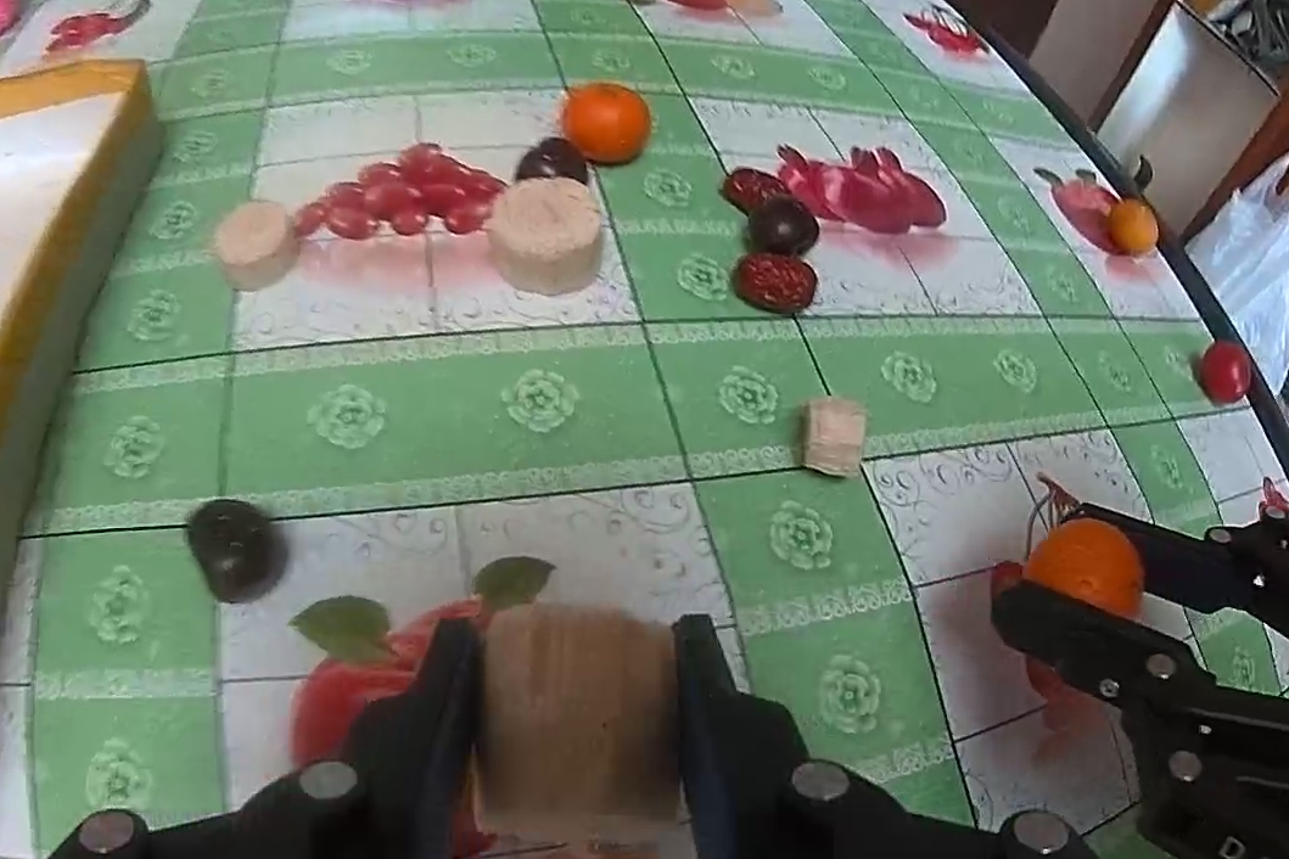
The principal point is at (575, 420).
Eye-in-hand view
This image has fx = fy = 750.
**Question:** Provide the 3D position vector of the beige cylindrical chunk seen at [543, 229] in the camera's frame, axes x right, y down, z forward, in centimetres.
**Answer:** (-0.8, -6.7, 22.7)

